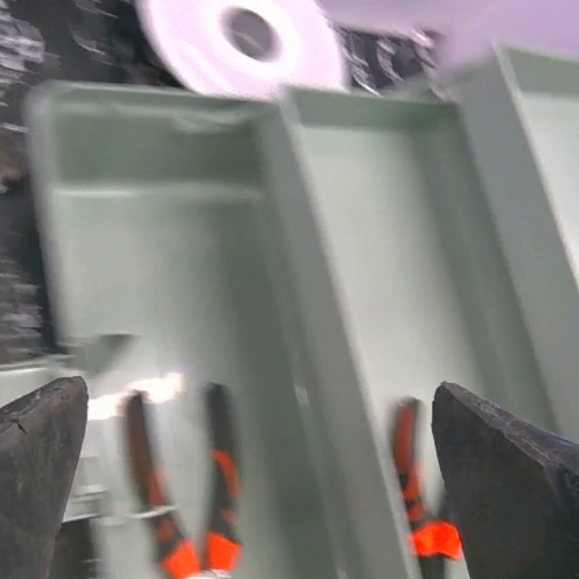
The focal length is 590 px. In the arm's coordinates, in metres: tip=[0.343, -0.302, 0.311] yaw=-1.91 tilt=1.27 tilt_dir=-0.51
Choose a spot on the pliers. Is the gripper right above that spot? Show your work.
Pliers: at (198, 567)
Where the gripper would land: (49, 483)
Error right in the picture ≈ 0.100 m
Error up in the picture ≈ -0.052 m
Picture right, in the arm's axes = (cos(yaw), sin(yaw)) = (cos(-1.91), sin(-1.91)) = (-0.333, -0.943)
Picture up, in the arm's axes = (-sin(yaw), cos(yaw)) = (0.943, -0.333)
Move = error right · picture right + error up · picture up = 0.100 · (-0.333, -0.943) + (-0.052) · (0.943, -0.333) = (-0.082, -0.077) m
New position = tip + move = (0.343, -0.302) + (-0.082, -0.077) = (0.261, -0.379) m
Length of the move = √((-0.082)² + (-0.077)²) = 0.112 m
Lined up (within 0.02 m)? 0.112 ≥ 0.02, so no
